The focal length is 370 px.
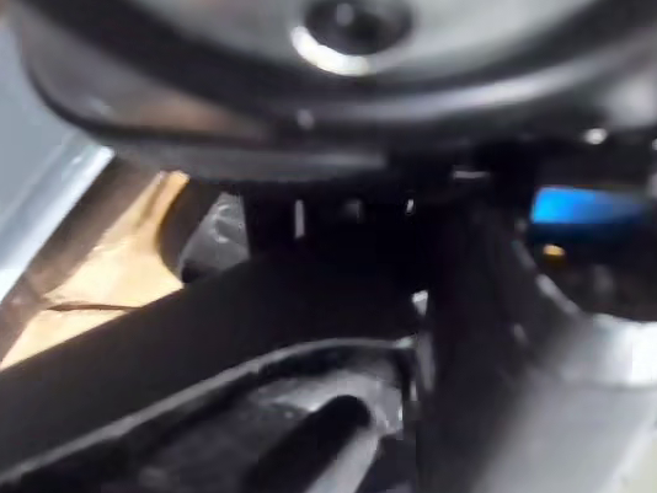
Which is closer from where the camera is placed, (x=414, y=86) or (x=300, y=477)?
(x=414, y=86)

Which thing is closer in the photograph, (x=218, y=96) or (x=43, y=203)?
(x=218, y=96)

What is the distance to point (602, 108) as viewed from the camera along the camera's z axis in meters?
0.046

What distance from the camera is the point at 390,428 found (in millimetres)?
89

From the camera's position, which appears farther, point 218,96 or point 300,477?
point 300,477

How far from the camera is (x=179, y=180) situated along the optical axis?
0.324 metres

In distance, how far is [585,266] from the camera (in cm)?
4.7

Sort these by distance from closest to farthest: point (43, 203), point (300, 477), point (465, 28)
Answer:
point (465, 28) → point (300, 477) → point (43, 203)

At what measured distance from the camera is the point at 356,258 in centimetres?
8.0

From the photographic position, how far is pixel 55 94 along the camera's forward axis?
53 millimetres

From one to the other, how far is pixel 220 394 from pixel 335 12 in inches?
2.73

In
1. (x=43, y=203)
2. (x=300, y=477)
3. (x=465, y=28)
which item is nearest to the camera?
(x=465, y=28)

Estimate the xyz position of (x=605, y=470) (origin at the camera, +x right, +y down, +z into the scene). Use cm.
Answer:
(3.8, 3.1, 4.7)

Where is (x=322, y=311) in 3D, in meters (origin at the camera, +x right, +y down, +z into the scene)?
(-0.001, 0.013, 0.075)

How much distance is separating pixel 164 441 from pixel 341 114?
0.072m

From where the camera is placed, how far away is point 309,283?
79 mm

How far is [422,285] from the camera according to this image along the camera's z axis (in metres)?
0.074

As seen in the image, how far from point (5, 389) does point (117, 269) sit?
287 millimetres

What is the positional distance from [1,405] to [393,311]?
8.4cm

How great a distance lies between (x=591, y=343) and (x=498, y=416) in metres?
0.017

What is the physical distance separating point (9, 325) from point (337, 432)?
0.374 metres

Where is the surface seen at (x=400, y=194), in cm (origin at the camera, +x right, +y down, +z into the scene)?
(1.3, -0.9, 6.5)

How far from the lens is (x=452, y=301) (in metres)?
0.059
